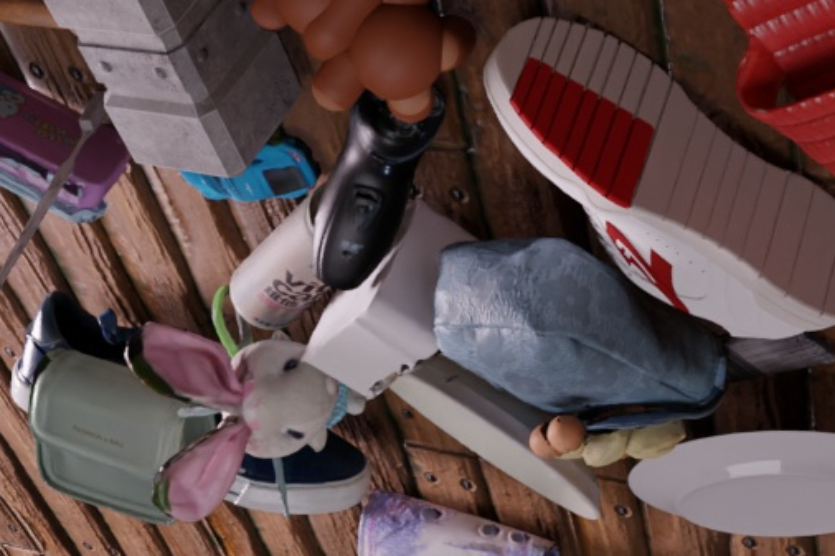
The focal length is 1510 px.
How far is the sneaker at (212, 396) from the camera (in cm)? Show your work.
Edges: (11, 387), (368, 466)
True span across the view ≈ 27.7 cm
Span in the image = √((368 - 11)² + (466 - 387)²) = 366 px
Depth = focal length · true span / span in the image = 1510 · 27.7 / 366 = 114.3 cm
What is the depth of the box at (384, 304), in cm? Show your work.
Edges: (462, 228), (339, 381)
True span across the view ≈ 12.4 cm
Span in the image = √((462 - 339)² + (381 - 228)²) = 196 px
Depth = focal length · true span / span in the image = 1510 · 12.4 / 196 = 95.5 cm
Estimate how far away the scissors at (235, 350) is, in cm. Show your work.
Edges: (212, 295), (210, 511)
True span across the view ≈ 15.5 cm
Span in the image = √((212 - 210)² + (511 - 295)²) = 216 px
Depth = focal length · true span / span in the image = 1510 · 15.5 / 216 = 108.4 cm
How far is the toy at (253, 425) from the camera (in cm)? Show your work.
Edges: (143, 325), (297, 508)
True span across the view ≈ 16.1 cm
Span in the image = √((297 - 143)² + (508 - 325)²) = 239 px
Depth = focal length · true span / span in the image = 1510 · 16.1 / 239 = 101.7 cm
